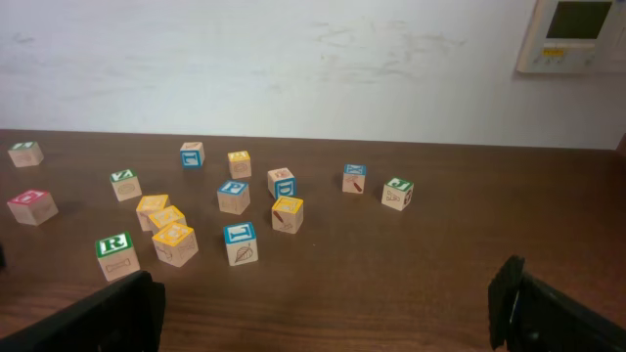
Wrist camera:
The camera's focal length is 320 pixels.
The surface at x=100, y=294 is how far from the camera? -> 7 cm
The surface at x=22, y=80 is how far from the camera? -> 60 cm
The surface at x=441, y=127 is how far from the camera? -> 61 cm
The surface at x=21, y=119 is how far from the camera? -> 64 cm
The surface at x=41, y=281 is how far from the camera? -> 31 cm
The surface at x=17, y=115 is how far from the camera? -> 64 cm
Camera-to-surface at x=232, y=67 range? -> 57 cm
